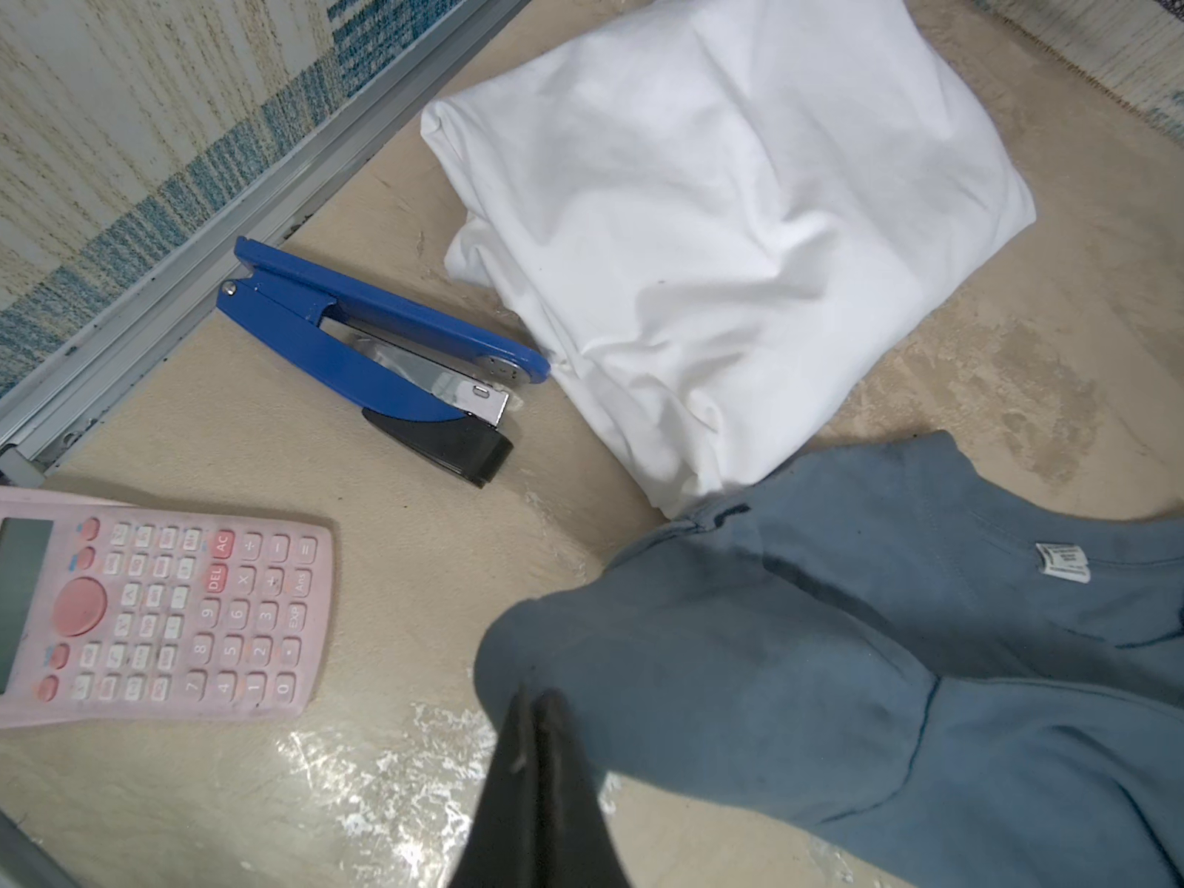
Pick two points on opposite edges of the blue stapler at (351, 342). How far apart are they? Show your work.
Physical size ≈ 13.6 cm
Opposite edges: (226, 281), (501, 415)
Size in pixels = √((501 − 226)² + (415 − 281)²) = 306 px
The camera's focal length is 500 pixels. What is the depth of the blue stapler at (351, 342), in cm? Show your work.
Distance from the camera = focal length × physical size / size in pixels = 500 × 13.6 / 306 = 22.2 cm
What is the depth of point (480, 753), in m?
0.216
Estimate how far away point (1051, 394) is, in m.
0.298
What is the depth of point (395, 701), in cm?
21.6
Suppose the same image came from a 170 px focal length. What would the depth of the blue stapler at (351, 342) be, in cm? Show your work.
Distance from the camera = focal length × physical size / size in pixels = 170 × 13.6 / 306 = 7.6 cm
